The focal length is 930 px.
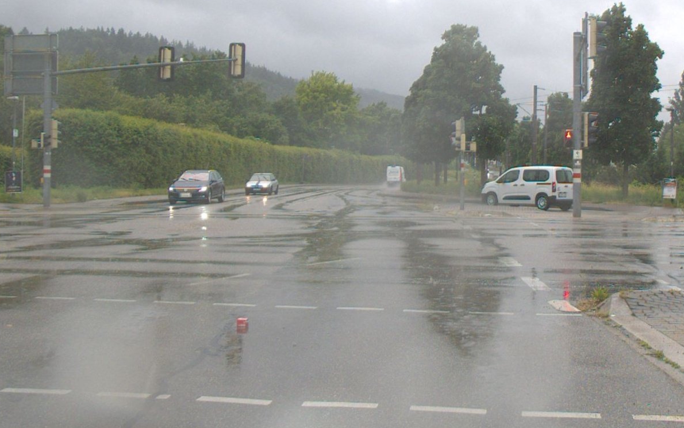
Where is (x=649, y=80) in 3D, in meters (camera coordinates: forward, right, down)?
(44.20, 15.01, -6.17)

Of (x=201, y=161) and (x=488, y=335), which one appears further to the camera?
(x=201, y=161)

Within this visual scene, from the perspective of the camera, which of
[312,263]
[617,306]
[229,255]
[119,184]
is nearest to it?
[617,306]

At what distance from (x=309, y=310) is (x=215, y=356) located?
2384 mm

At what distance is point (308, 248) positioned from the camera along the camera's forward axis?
1752cm

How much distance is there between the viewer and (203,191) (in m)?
42.1

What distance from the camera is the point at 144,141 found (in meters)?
53.2

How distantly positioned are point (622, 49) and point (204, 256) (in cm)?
3278

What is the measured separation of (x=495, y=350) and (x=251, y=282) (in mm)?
5256

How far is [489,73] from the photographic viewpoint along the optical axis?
170 feet

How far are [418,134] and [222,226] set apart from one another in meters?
40.7

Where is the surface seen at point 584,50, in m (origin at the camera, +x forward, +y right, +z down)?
(32.45, 8.64, -5.53)

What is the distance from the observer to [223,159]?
73499mm

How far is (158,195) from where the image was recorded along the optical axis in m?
49.4

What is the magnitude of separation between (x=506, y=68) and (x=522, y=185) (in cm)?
1608

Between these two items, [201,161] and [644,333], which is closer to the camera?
[644,333]

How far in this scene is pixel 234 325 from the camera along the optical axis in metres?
9.07

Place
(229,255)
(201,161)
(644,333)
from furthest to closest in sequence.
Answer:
(201,161) → (229,255) → (644,333)

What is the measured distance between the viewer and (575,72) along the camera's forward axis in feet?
102

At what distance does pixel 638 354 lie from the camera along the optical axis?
7.57 m

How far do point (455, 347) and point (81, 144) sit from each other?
4380 centimetres

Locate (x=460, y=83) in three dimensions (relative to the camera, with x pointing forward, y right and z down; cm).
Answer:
(5213, 672, -707)

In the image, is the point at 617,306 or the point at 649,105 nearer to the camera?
the point at 617,306
